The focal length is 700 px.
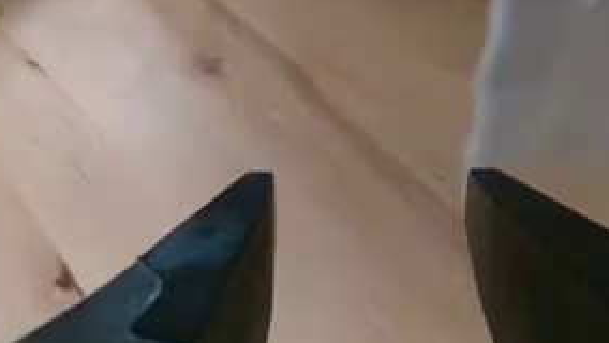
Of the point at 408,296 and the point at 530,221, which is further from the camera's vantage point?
the point at 408,296

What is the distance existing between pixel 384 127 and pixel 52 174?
14.9 cm

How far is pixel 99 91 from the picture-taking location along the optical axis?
13.40 inches

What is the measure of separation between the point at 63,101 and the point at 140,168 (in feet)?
0.210

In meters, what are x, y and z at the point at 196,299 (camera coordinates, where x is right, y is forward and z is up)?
(-0.010, 0.067, -0.012)

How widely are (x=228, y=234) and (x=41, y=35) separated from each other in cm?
32.9

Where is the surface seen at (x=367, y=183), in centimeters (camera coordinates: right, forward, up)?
(2.6, 28.6, -0.4)

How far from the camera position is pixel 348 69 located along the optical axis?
32.4 centimetres

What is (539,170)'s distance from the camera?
0.274 m

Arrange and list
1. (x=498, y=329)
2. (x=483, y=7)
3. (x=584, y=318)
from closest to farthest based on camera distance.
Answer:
(x=584, y=318) < (x=498, y=329) < (x=483, y=7)

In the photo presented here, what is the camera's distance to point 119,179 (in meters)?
0.306

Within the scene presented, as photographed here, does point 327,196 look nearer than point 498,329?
No

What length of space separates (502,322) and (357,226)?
17.9 cm

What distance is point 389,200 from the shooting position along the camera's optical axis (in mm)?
280

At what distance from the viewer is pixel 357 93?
0.315m

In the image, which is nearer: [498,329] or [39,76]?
[498,329]

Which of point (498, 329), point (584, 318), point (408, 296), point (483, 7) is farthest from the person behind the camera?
point (483, 7)

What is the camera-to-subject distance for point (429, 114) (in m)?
0.301

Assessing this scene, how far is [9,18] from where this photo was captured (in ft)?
1.261

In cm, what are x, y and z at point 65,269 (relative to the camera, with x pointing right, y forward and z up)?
(-9.5, 28.5, -3.8)

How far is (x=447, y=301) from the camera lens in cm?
25.3

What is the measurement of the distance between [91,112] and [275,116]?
0.091 m

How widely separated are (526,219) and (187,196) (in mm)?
222
